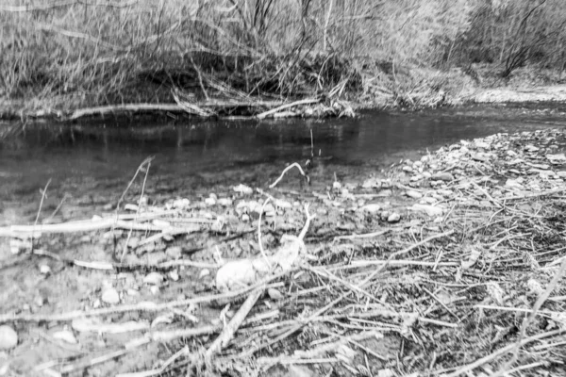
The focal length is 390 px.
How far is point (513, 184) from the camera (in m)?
4.109
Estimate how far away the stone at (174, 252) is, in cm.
277.5
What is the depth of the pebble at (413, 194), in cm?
400.2
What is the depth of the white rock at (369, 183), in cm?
450.2
